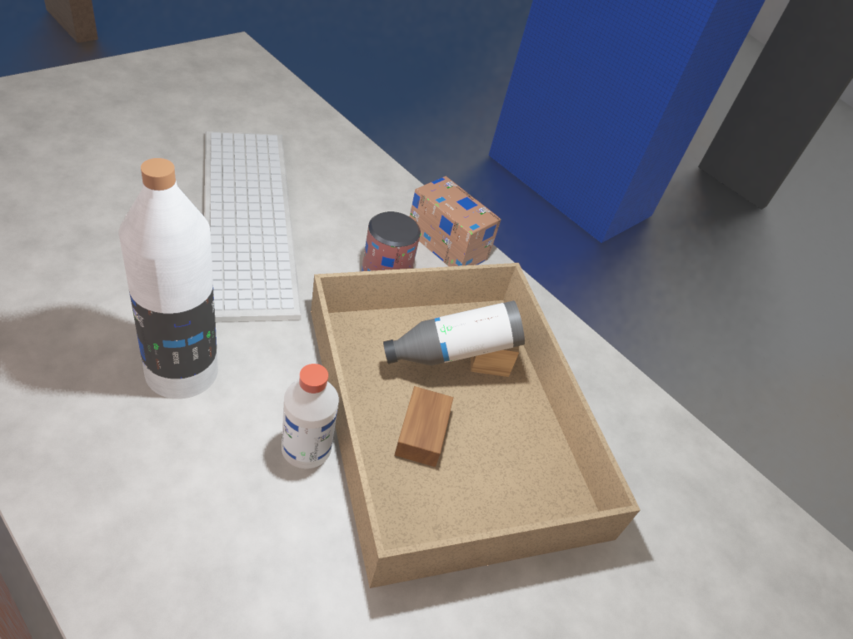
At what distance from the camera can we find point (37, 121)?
3.841 feet

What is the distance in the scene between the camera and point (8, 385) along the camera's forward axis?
83.0cm

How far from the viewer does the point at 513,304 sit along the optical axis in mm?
891

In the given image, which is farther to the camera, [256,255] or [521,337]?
[256,255]

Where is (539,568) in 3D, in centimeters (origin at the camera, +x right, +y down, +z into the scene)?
(12.7, 28.2, 79.4)

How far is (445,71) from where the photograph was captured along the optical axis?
9.291 feet

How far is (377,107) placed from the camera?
8.397 ft

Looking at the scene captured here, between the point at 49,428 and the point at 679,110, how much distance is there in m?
1.773

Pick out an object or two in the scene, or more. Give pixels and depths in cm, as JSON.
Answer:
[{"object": "keyboard", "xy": [250, 228], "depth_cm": 106.3}, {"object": "bottle", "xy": [171, 284], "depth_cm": 71.9}]

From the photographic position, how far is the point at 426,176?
2.325 meters

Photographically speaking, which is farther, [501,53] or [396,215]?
[501,53]

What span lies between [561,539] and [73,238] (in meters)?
0.783

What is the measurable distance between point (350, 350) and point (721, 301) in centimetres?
157.6

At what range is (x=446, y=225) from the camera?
1072 millimetres

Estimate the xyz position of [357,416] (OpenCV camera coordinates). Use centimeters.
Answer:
(-8.7, 12.2, 88.5)

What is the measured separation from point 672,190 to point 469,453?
6.430 feet

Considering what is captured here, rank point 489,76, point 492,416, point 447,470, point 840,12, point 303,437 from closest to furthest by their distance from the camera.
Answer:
point 303,437, point 447,470, point 492,416, point 840,12, point 489,76

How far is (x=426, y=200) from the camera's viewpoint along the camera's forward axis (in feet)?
3.550
